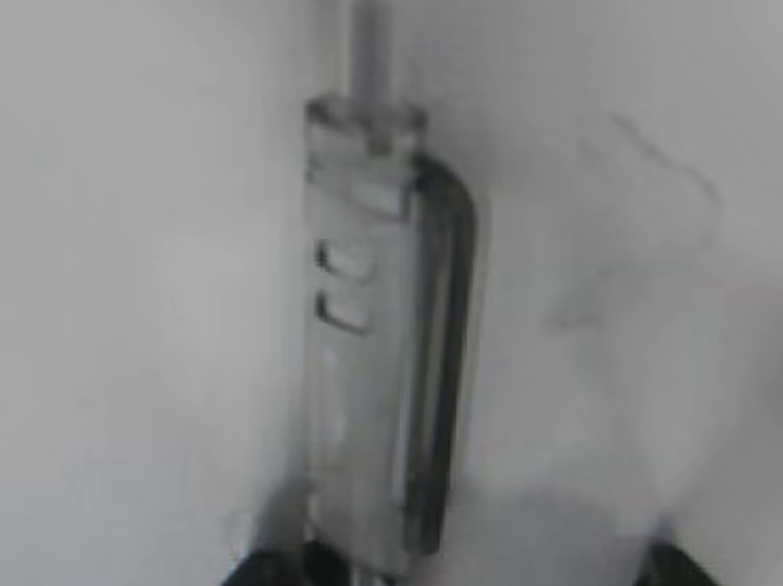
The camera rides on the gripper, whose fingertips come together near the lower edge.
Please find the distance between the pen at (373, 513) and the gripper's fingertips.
Close to 2.1 centimetres.

